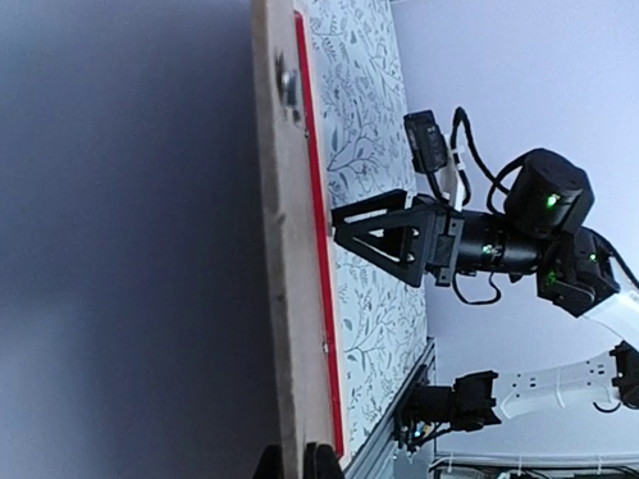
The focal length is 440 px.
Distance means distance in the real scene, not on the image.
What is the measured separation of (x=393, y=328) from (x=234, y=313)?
0.386 meters

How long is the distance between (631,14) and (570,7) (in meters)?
0.132

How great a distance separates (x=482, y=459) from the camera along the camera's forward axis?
0.840 m

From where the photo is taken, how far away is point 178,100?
230mm

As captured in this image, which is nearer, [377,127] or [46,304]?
[46,304]

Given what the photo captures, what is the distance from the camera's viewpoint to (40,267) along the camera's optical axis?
0.150m

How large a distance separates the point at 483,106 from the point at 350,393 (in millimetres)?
610

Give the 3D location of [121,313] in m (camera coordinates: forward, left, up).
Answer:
(0.187, 0.092, -0.034)

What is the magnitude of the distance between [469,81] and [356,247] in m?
0.597

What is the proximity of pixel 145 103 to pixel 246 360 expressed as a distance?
0.171 meters

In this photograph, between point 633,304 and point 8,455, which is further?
point 633,304

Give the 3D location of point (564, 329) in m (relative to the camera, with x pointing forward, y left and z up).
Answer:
(0.756, -0.482, -0.175)

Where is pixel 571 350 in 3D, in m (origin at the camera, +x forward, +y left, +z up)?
(0.753, -0.503, -0.218)

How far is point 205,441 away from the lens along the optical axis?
0.230 metres

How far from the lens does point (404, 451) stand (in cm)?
63.5

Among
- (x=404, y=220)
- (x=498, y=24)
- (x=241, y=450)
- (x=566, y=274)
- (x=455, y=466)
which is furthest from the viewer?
(x=455, y=466)

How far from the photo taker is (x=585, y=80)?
69.6 cm

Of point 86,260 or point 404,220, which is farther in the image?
point 404,220

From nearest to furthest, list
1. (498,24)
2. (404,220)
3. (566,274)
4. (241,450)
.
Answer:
(241,450) < (404,220) < (566,274) < (498,24)

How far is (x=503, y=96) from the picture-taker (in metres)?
0.766

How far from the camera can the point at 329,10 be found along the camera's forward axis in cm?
47.0

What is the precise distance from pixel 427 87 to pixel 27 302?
0.824 metres

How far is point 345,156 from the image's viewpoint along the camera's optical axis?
469mm
